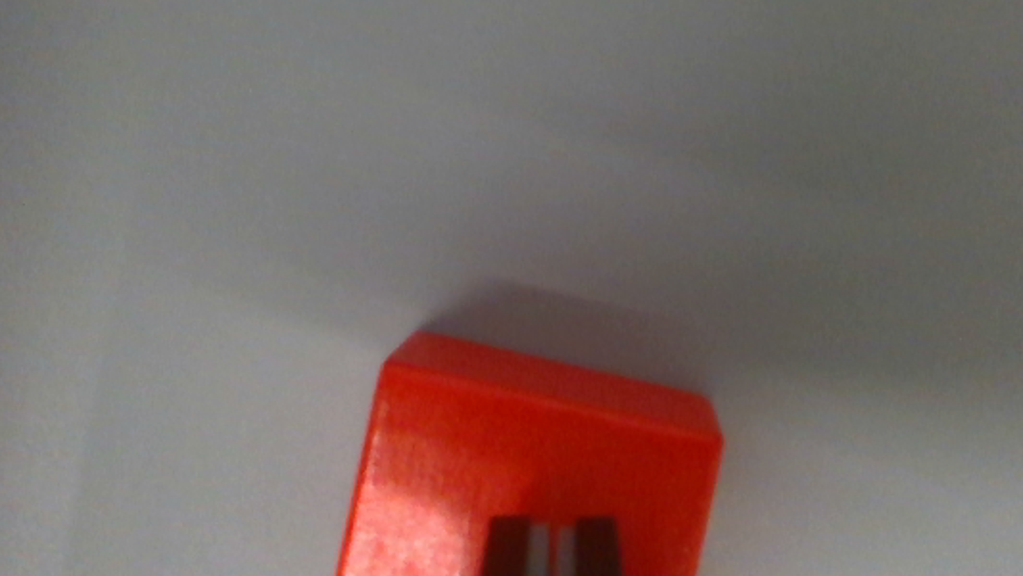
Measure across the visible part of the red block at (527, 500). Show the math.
Actual size ≈ 4.3 cm
Opposite edges: (362, 465), (703, 538)
Size in the image = sqrt((703 - 362)^2 + (538 - 465)^2) = 349 px
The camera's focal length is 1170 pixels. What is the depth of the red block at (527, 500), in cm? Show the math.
Distance from the camera = focal length * actual size / size in the image = 1170 * 4.3 / 349 = 14.4 cm
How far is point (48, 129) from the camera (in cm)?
16.5
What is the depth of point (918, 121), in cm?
16.1
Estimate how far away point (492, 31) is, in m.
0.162
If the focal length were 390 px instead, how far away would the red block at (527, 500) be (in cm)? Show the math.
Distance from the camera = focal length * actual size / size in the image = 390 * 4.3 / 349 = 4.8 cm
